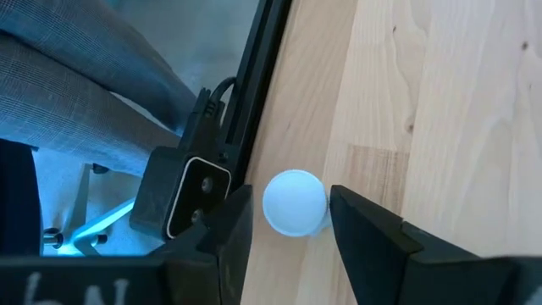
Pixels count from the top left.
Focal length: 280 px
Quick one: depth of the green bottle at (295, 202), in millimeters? approximately 105 mm
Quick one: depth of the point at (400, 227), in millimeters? approximately 68 mm
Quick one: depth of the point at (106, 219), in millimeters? approximately 919 mm
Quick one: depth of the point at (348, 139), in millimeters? approximately 166 mm
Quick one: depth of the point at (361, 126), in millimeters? approximately 165 mm
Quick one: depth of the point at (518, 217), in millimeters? approximately 129 mm
